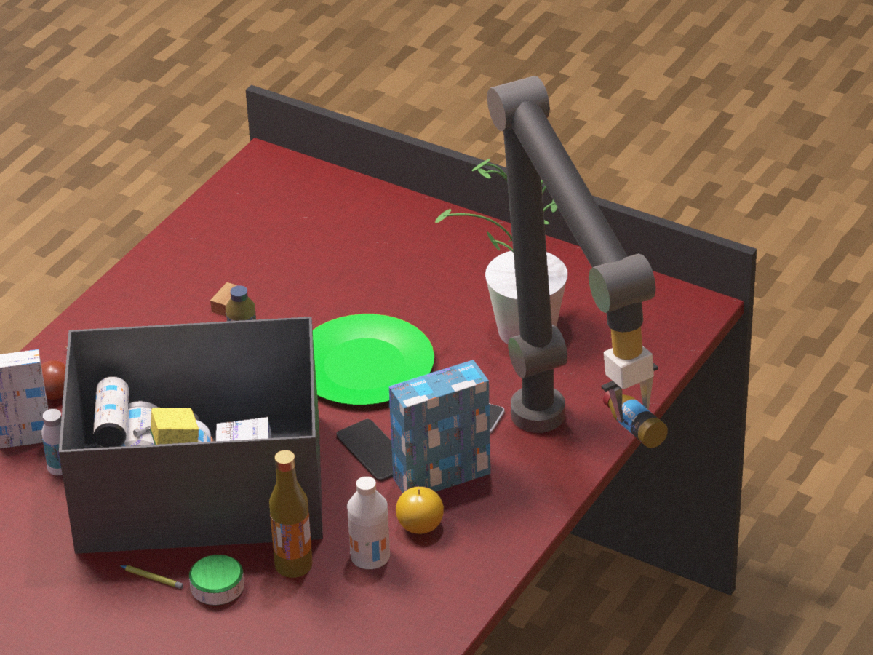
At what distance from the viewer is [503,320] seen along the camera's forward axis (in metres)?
4.57

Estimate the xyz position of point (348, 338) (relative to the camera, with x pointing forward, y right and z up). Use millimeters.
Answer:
(4629, -154, -20)

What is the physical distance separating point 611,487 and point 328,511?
1004mm

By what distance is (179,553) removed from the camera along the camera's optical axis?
13.871ft

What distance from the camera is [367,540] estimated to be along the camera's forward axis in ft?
13.61

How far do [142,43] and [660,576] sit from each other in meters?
2.30

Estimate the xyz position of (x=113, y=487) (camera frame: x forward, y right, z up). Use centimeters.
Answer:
(414.9, -50.9, -25.3)

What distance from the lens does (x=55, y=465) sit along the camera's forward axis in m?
4.37

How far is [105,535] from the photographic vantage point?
4.21m

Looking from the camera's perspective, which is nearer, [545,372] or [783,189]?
[545,372]

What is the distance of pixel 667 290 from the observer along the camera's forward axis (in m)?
4.72

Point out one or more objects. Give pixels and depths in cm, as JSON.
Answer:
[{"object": "bottle", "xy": [368, 526], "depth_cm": 412.9}]

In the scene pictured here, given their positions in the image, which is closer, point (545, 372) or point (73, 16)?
point (545, 372)

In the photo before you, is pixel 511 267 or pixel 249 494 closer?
pixel 249 494

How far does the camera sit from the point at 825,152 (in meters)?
6.29

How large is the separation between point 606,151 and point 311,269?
5.515 ft

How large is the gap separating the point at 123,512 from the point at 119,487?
0.181 feet

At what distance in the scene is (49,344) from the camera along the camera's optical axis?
15.245 feet
